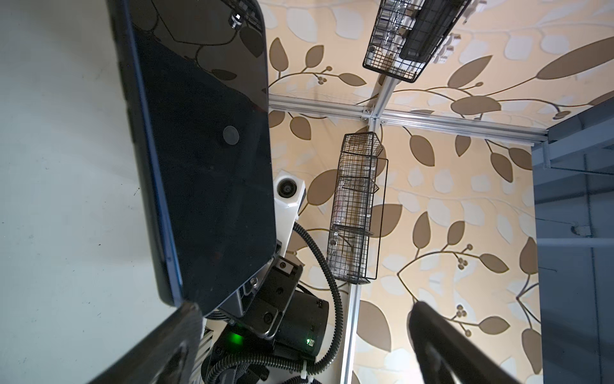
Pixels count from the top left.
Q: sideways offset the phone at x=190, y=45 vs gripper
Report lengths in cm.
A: Left 4.7 cm
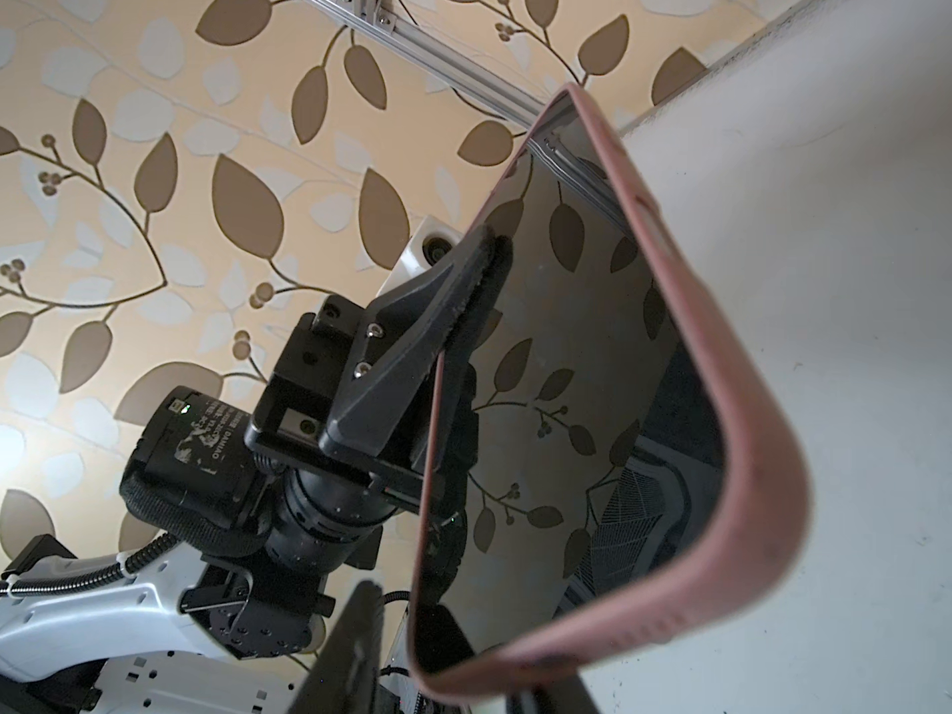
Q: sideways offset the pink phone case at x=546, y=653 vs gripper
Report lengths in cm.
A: Right 1.5 cm
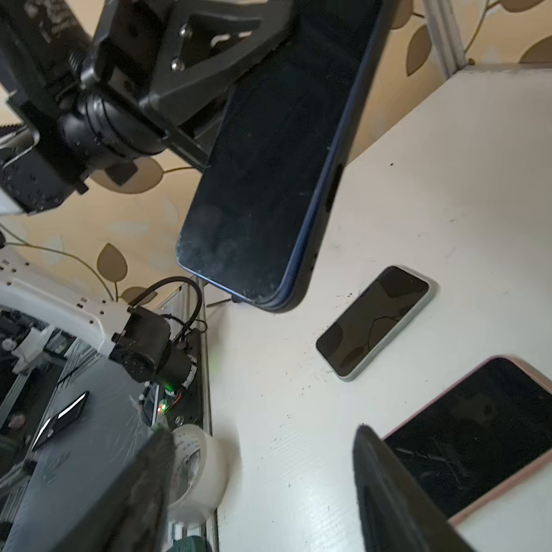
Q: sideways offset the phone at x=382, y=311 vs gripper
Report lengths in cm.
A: Right 15.0 cm
